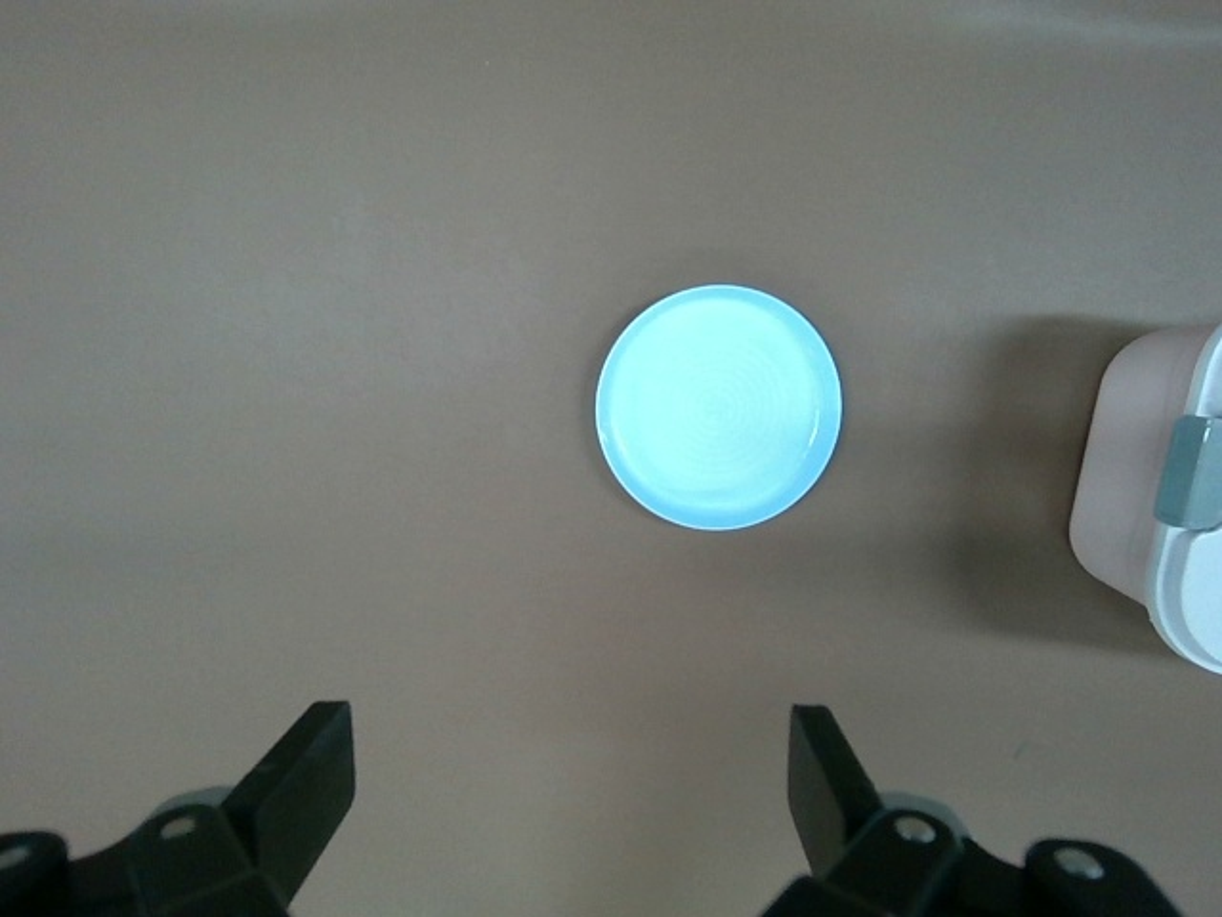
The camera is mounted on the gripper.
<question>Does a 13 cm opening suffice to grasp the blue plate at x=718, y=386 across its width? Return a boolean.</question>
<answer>false</answer>
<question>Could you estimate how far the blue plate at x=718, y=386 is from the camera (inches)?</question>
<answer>22.5 in</answer>
